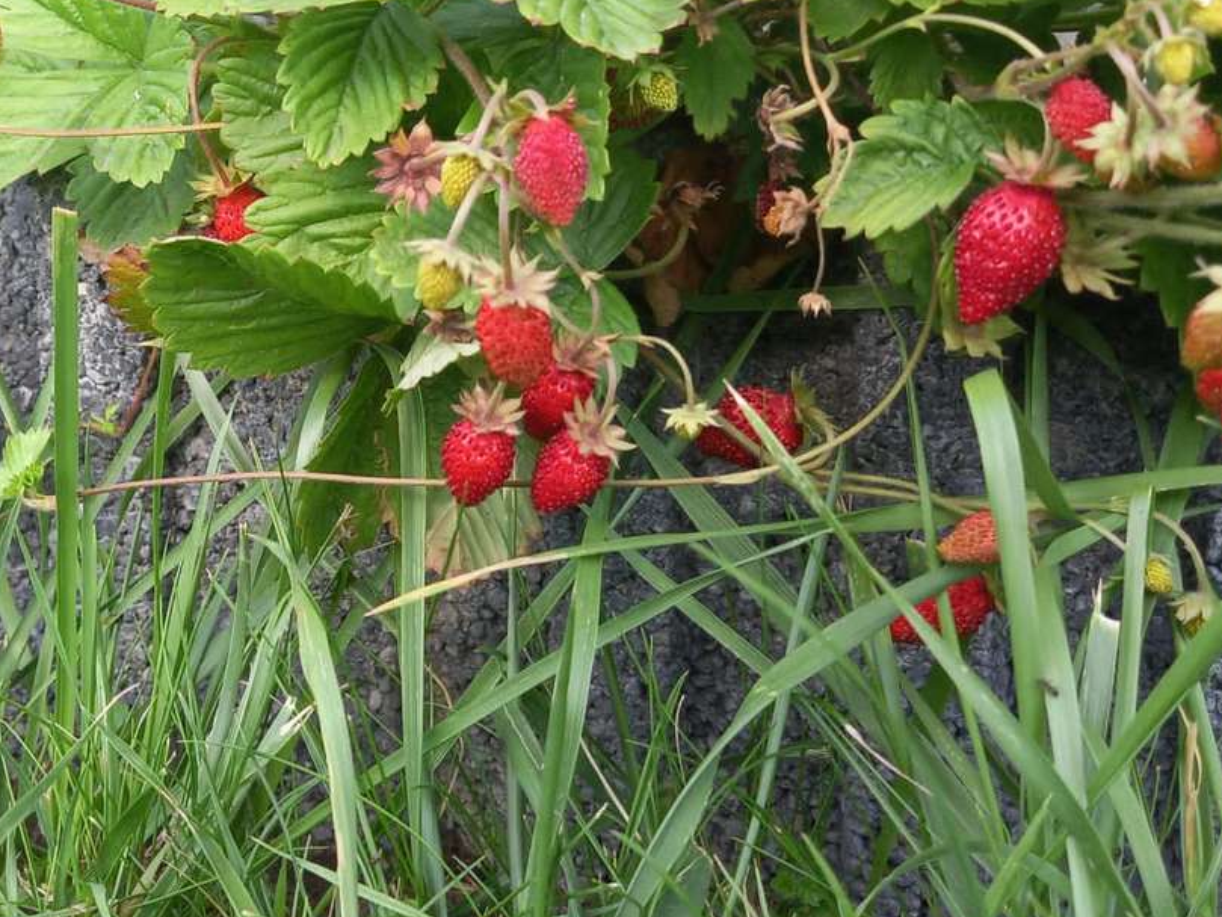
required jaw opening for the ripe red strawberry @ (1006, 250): 1.2 centimetres
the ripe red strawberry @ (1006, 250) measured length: 1.8 centimetres
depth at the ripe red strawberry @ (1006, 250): 25.0 centimetres
